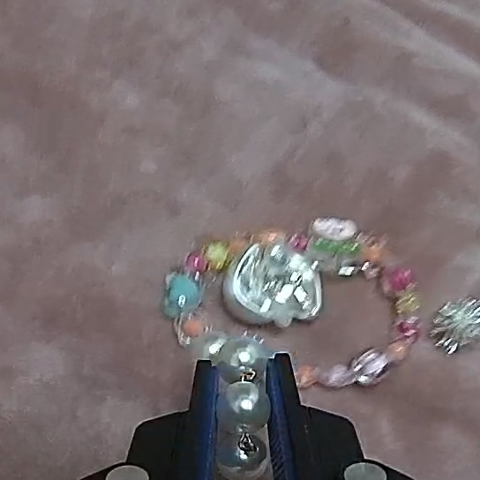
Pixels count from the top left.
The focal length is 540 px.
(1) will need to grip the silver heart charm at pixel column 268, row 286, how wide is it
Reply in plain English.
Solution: 3.2 centimeters
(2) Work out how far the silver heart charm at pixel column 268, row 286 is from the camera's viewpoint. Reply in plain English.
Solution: 17.2 centimeters.
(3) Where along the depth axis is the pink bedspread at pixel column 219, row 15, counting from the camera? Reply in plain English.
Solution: It's 24.4 centimeters away.
